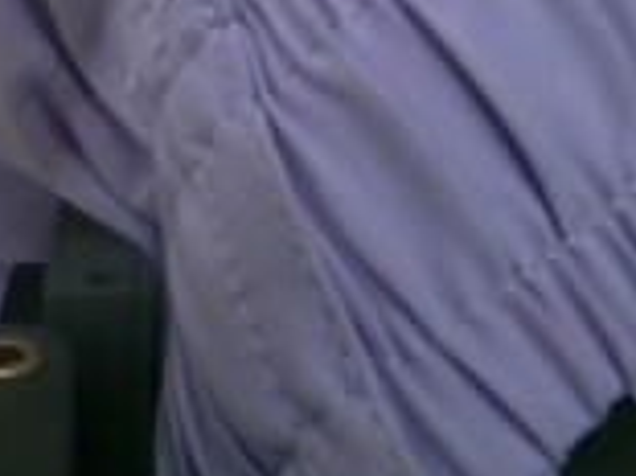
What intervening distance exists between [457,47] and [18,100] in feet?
0.131

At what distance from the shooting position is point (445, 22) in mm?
64

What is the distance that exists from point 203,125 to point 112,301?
21 millimetres

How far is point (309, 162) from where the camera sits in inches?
2.50

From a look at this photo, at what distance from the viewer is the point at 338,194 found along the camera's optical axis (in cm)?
6.4

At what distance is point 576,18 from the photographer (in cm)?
6.8

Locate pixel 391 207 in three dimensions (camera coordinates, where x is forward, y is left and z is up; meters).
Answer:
(0.064, -0.005, 0.002)

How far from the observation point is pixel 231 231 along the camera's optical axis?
6.5 cm

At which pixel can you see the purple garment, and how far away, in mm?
(453,38), 64 mm

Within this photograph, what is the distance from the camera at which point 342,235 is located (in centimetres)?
6.4

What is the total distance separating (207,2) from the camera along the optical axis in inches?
2.60

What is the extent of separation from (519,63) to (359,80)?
12 mm

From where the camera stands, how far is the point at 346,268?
6.4cm

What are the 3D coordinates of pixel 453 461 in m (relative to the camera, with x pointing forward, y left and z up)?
(0.064, -0.009, -0.015)
